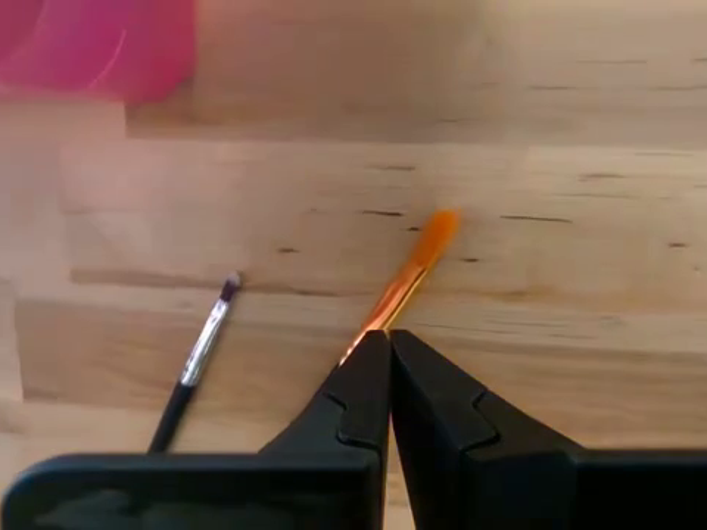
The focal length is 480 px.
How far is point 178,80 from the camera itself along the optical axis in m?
0.141

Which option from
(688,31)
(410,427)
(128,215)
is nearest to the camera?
(410,427)

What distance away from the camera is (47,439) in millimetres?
169

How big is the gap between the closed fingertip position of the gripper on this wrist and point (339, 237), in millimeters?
46

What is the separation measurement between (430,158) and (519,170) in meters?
0.025

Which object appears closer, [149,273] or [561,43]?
[561,43]

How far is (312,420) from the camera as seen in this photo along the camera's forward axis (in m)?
0.064

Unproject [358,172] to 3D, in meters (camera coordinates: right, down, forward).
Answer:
(0.002, -0.027, 0.140)

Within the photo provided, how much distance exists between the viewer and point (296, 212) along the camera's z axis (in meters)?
0.144

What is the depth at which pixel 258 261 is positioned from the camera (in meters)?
0.148

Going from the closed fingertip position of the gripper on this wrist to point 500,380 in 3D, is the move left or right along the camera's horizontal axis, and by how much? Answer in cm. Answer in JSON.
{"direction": "right", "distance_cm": 3.5}

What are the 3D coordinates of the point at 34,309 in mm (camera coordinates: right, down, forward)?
(-109, 15, 160)

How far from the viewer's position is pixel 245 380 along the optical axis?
0.511ft

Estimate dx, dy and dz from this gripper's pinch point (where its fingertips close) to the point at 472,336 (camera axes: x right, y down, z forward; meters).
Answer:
(0.026, 0.003, 0.036)

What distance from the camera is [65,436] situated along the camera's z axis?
168 mm

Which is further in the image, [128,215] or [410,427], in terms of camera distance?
[128,215]

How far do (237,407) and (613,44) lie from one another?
0.154m

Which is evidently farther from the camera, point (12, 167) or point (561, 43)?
point (12, 167)

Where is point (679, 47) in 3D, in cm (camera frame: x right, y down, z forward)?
(8.6, -5.7, 12.5)

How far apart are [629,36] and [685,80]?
0.019m

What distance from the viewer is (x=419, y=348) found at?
92mm

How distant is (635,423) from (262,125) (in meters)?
0.143

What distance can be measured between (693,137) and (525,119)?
45mm

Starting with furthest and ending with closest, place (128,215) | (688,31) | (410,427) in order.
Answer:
(128,215)
(688,31)
(410,427)

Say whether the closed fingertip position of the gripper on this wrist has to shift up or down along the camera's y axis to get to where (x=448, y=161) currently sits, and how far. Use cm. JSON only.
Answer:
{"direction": "up", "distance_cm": 4.8}

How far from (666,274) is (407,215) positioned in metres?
0.075

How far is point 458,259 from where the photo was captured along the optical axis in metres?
0.141
